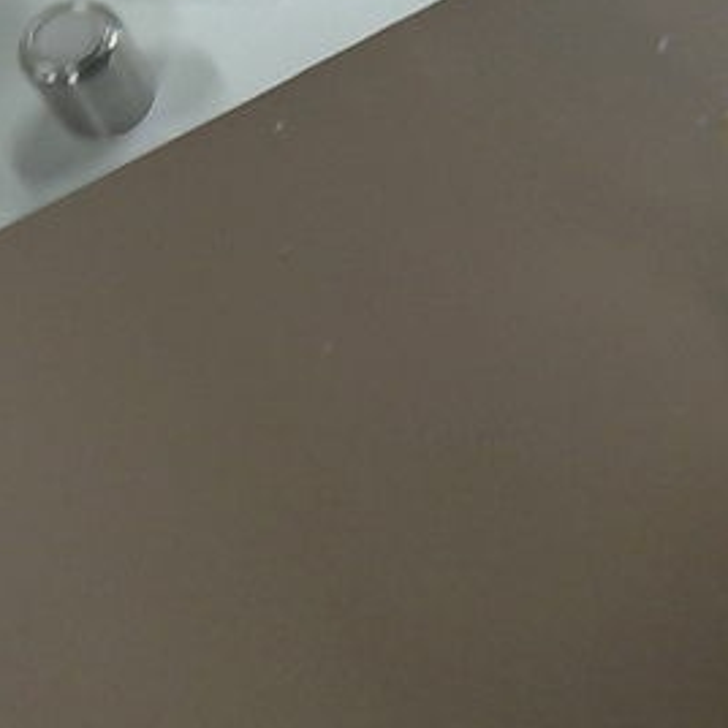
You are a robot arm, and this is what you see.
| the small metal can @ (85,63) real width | 2.2 inches |
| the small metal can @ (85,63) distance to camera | 26.2 inches |
